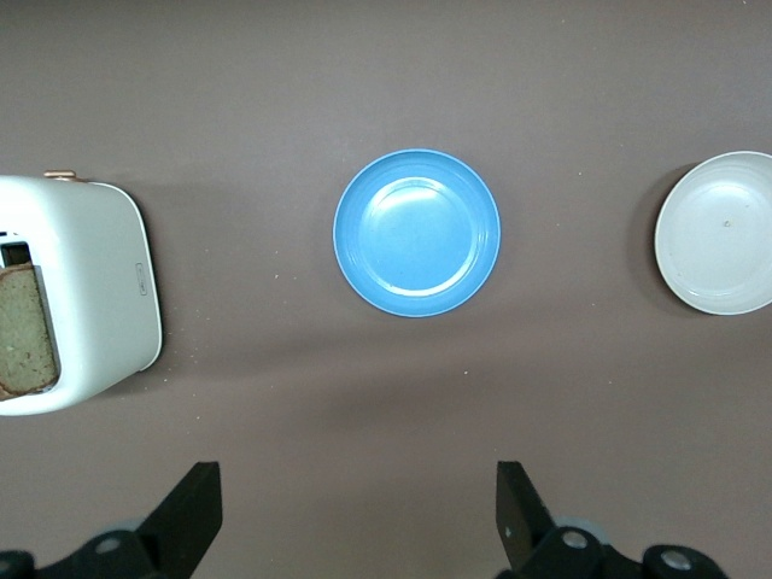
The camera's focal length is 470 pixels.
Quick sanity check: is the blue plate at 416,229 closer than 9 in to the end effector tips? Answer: no
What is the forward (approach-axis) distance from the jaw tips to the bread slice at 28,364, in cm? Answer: 23.4 cm
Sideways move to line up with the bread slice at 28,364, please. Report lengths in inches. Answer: left 11.9 in
